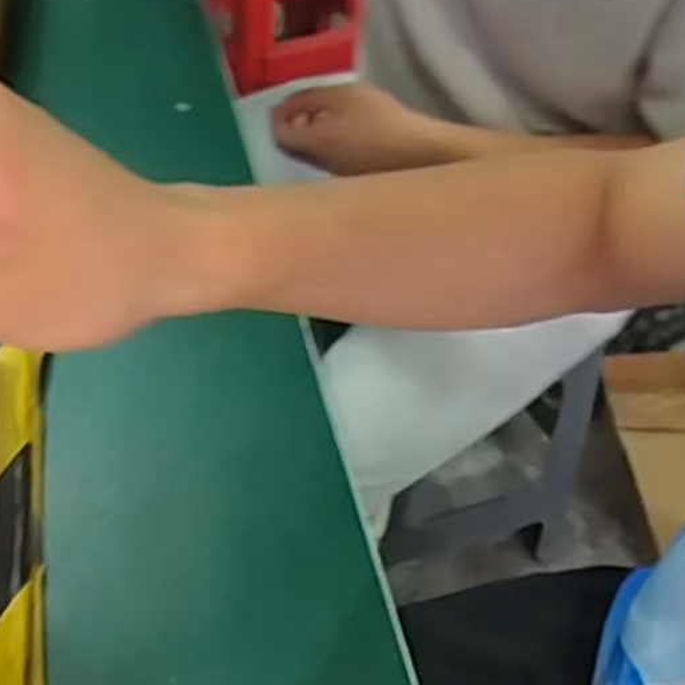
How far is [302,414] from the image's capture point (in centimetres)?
45.1

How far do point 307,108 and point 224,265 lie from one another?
0.470 m

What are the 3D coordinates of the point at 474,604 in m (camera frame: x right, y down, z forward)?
(0.079, 0.165, 0.545)

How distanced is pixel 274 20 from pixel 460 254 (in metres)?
2.097

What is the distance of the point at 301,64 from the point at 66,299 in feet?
6.191

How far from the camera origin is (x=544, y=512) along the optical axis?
3.841 ft

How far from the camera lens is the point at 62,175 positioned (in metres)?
0.231

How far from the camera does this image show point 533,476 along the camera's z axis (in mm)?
1391

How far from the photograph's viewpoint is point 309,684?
367mm

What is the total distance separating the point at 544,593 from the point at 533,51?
1.266 ft

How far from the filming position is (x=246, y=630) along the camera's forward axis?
1.276 ft

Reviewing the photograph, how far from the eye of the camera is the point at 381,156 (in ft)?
2.351

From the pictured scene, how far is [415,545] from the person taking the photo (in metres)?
1.039

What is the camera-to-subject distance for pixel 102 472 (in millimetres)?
416

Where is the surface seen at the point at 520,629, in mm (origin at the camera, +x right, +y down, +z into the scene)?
(100, 169, 512)

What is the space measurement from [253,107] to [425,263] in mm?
623

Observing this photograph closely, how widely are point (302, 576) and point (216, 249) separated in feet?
0.630

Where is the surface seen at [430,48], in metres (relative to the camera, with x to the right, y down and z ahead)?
(0.068, -0.244, 0.745)
